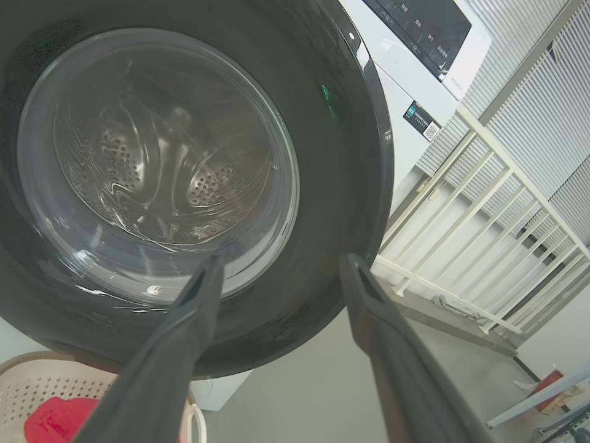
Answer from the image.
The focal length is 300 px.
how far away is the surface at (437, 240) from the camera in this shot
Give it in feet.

6.5 feet.

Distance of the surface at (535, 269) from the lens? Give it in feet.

7.8 feet.

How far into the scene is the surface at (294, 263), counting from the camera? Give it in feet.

1.3 feet.

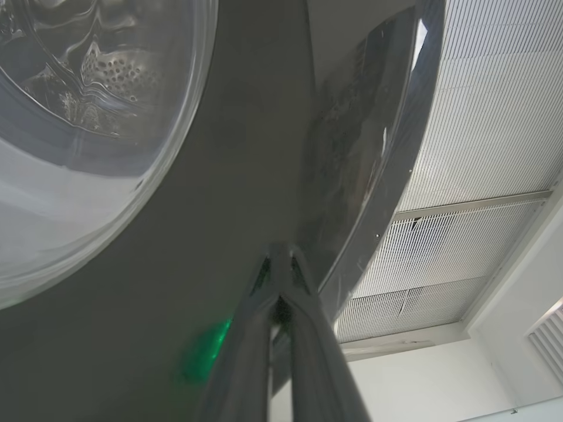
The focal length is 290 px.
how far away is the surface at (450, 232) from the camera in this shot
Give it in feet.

6.8 feet.

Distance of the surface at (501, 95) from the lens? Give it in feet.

4.8 feet.

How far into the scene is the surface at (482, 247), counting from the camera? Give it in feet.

7.3 feet.

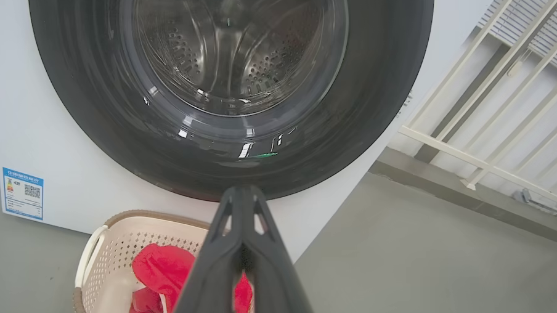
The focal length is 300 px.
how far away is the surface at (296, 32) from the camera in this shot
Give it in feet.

1.4 feet.

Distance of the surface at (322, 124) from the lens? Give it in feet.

1.5 feet.

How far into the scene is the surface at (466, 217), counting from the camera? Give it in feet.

5.6 feet.

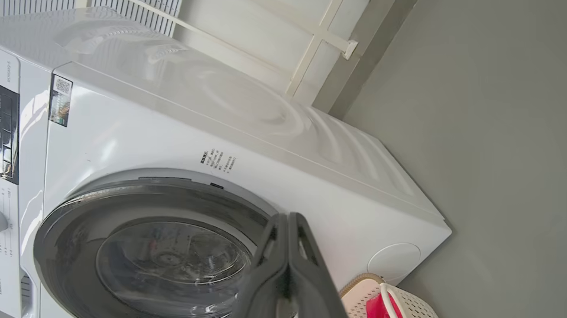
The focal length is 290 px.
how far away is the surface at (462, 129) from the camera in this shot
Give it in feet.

2.2 feet.

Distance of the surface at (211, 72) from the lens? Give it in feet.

2.2 feet.

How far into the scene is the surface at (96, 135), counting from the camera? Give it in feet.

1.4 feet.

